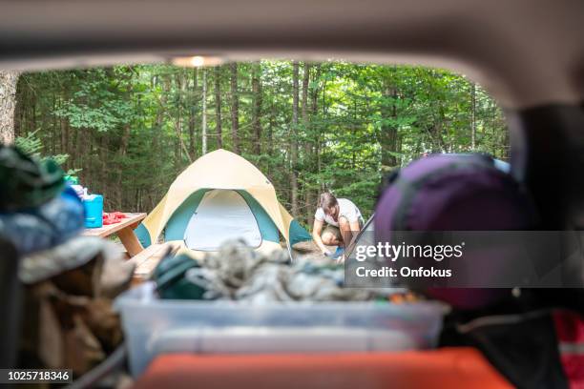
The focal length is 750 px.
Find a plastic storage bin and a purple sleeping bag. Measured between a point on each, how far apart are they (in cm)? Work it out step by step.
Plastic storage bin: at (270, 325), depth: about 152.3 cm
Purple sleeping bag: at (453, 208), depth: about 156.9 cm
Gap across the image: about 45.1 cm
Depth gap = 156.9 - 152.3 = 4.6 cm
Total distance = sqrt(gap across the image^2 + depth gap^2) = sqrt(45.1^2 + 4.6^2) = 45.3 cm
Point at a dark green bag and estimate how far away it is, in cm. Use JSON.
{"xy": [176, 278], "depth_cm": 161.2}
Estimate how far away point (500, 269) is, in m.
1.617
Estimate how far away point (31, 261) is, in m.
1.461
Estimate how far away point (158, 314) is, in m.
1.508
